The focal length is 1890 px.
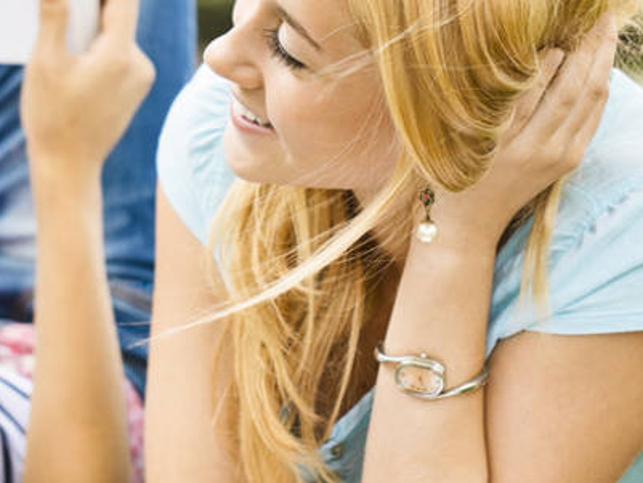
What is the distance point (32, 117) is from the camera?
8.64 feet

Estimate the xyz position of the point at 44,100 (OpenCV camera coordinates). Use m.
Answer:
(-0.39, -0.20, 2.63)

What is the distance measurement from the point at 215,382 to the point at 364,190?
368 mm

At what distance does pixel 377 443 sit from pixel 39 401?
56 cm

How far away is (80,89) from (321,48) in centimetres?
59

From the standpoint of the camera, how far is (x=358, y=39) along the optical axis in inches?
84.4

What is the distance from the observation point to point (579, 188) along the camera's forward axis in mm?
2264

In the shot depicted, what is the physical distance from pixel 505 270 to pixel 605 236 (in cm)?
14

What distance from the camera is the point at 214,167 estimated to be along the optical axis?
2525mm

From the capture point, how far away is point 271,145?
7.36 feet

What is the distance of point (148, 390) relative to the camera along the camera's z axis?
2.52m

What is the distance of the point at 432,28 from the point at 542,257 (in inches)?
13.1

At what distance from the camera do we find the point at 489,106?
6.86ft

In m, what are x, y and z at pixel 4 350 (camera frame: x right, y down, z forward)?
(-0.52, 0.18, 3.10)

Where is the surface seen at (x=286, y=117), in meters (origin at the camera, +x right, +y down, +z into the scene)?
(-0.04, -0.14, 2.18)

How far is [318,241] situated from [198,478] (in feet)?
1.20

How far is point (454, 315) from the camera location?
2.22 m

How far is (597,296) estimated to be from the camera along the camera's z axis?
2212mm
